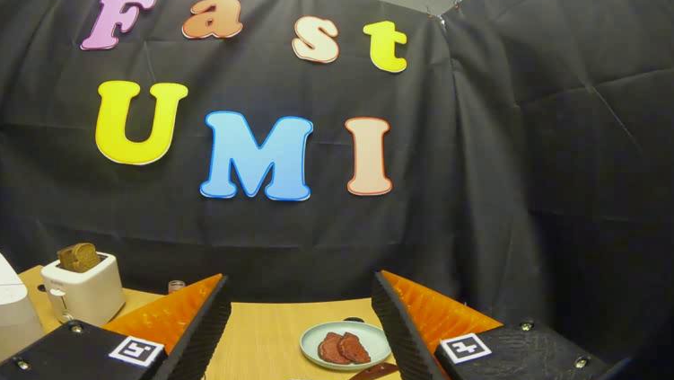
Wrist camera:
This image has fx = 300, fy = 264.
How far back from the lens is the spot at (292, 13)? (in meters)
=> 0.992m
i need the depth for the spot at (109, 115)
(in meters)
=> 0.728m
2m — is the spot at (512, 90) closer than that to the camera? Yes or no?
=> Yes
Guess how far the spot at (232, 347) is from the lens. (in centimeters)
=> 53.9cm
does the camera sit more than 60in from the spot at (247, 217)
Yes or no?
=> No
